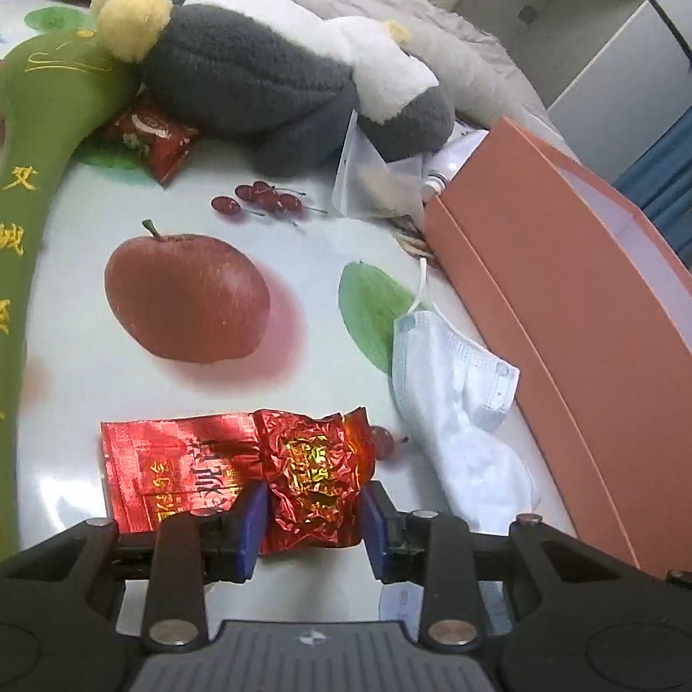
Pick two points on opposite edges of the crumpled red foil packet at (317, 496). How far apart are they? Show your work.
Physical size: about 4.6 cm
Edge pixels: (313, 419), (321, 546)
Apparent size = sqrt((321 - 313)^2 + (546 - 419)^2) = 127 px
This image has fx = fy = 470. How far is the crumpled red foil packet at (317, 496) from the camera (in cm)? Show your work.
Depth = focal length * physical size / apparent size = 470 * 4.6 / 127 = 17.0 cm
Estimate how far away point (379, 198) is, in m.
0.332
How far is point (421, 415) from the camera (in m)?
0.218
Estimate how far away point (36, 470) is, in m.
0.144
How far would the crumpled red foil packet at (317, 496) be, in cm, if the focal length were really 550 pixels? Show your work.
Depth = focal length * physical size / apparent size = 550 * 4.6 / 127 = 19.9 cm
